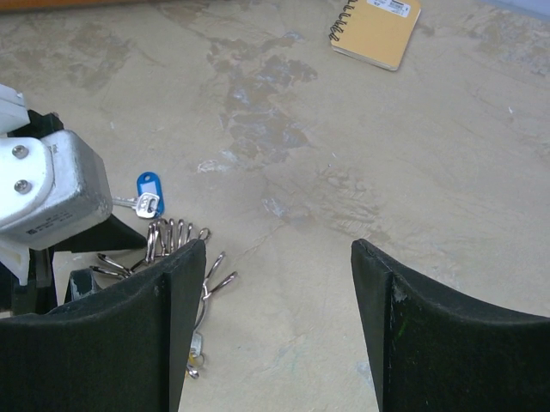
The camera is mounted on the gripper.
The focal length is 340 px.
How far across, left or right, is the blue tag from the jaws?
5.1 inches to the left
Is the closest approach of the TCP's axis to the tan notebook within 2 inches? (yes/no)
no
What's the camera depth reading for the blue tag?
about 13.2 inches
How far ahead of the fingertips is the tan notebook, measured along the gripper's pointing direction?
about 12.6 inches
